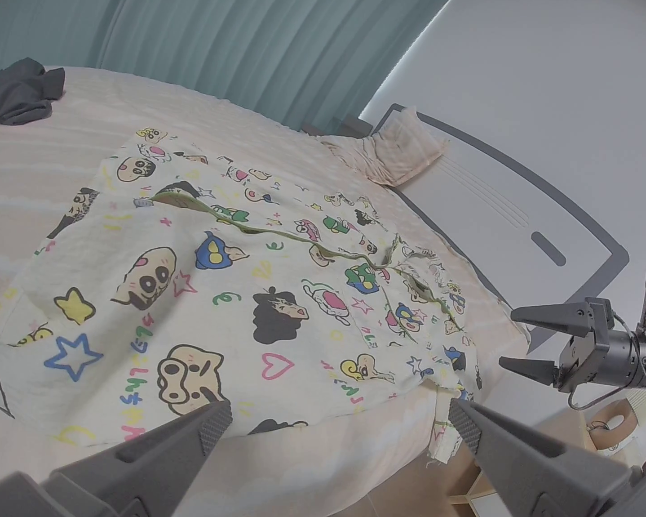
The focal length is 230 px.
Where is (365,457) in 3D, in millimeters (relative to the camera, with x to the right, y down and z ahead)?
(29, 140, 127)

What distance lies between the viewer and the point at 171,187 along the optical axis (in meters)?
0.22

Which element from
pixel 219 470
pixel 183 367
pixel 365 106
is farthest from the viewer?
pixel 365 106

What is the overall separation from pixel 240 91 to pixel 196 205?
4.785 ft

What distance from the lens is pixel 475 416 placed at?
0.198 ft

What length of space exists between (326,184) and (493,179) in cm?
70.5

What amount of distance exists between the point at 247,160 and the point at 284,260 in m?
0.28

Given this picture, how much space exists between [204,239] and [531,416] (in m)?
1.07

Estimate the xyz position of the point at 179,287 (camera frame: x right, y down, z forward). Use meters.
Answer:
(-0.103, 0.018, 0.152)

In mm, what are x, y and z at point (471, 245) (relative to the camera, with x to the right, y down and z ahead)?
(591, -65, 827)

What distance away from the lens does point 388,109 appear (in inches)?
53.18

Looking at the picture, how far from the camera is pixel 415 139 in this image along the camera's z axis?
3.299 ft

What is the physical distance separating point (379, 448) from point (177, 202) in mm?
287

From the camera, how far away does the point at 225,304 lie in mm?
165

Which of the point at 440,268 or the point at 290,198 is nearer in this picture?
the point at 290,198

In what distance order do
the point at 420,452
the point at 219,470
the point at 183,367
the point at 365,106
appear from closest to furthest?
the point at 219,470 → the point at 183,367 → the point at 420,452 → the point at 365,106

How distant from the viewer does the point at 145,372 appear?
10.0 cm

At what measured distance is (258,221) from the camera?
0.27 metres

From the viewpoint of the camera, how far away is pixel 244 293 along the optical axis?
0.599 feet

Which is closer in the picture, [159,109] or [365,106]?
[159,109]

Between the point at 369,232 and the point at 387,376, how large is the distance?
0.30m

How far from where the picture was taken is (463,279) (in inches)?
25.69

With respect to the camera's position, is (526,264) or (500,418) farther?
(526,264)
